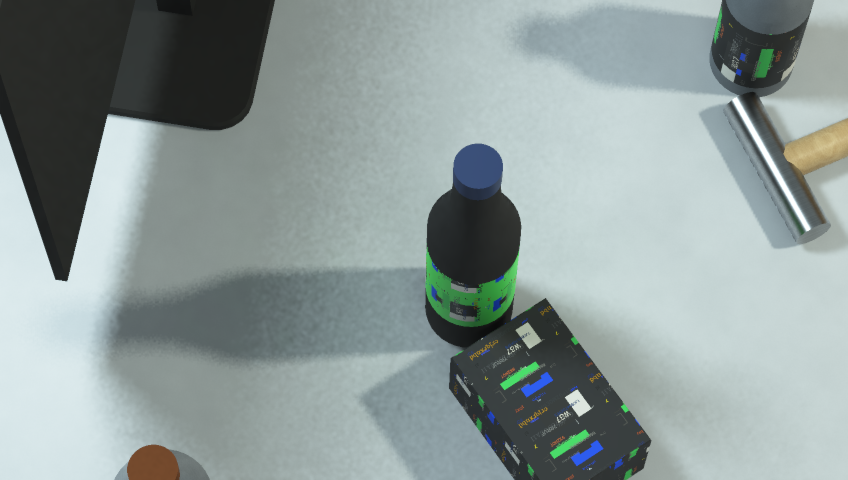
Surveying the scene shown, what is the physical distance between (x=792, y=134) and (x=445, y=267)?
0.319 meters

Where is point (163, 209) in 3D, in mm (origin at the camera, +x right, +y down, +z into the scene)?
(-181, -21, 1771)

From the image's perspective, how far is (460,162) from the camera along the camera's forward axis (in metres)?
1.532

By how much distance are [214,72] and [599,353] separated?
0.339 m

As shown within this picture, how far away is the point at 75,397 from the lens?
5.630 feet

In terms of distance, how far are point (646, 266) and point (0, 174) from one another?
455 millimetres

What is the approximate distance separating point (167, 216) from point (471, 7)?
0.882ft

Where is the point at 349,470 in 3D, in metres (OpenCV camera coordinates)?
(-0.050, 0.154, 1.697)

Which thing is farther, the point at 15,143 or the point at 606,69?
the point at 606,69

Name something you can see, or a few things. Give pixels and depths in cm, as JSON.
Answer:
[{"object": "bottle", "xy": [472, 251], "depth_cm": 159.2}, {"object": "hammer", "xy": [787, 162], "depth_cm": 176.0}]

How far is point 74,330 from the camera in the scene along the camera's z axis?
5.692 ft

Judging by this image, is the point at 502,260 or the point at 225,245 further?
the point at 225,245

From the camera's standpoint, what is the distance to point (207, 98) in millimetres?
1793

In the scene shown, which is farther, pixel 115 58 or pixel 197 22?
pixel 197 22

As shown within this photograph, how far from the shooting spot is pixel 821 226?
5.729 ft

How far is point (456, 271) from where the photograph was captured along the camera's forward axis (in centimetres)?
161.2

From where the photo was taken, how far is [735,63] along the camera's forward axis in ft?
5.811

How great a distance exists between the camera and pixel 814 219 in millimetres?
1743
